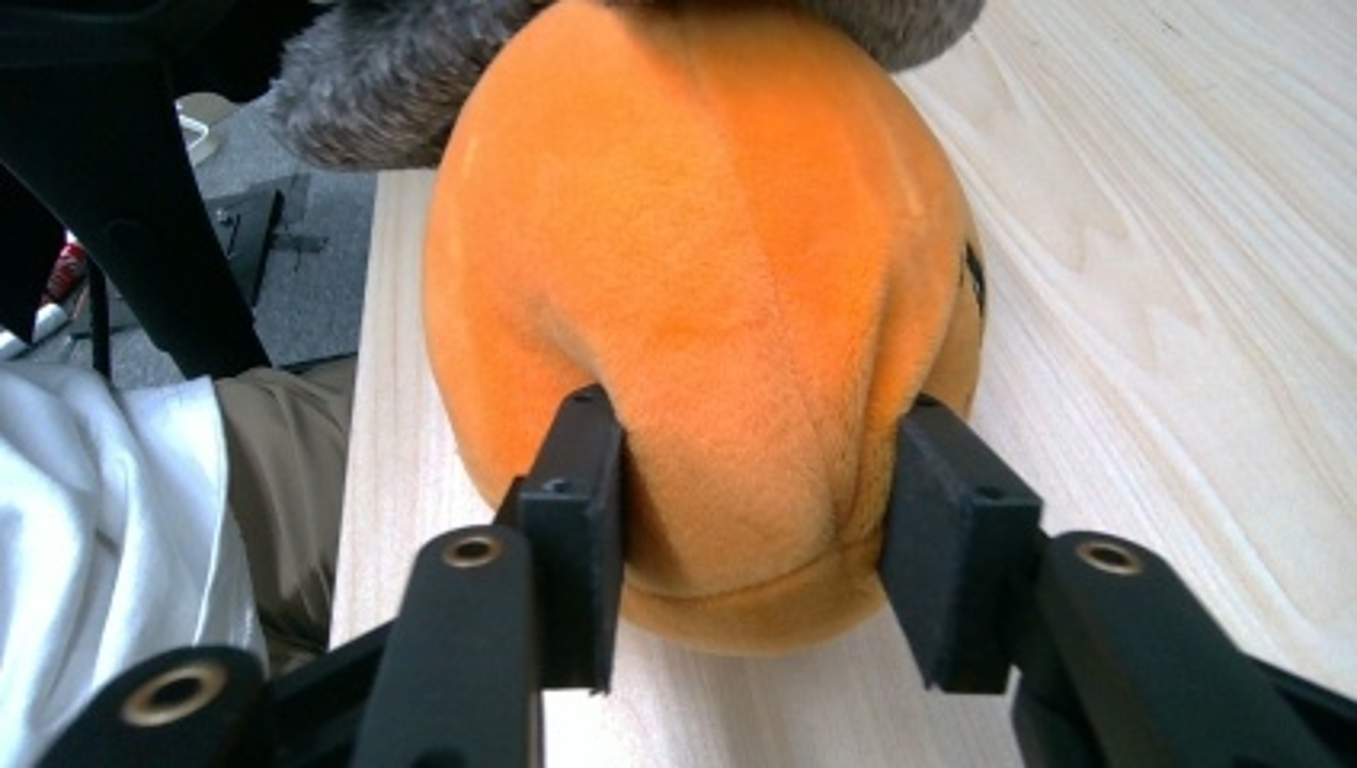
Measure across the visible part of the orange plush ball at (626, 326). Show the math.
Real size ≈ 8.5 cm
Endpoints: (427, 326), (977, 326)
Apparent size = 977 - 427 = 550 px
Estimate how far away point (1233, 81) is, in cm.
27.7
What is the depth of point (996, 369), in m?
0.206
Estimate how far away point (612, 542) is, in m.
0.081
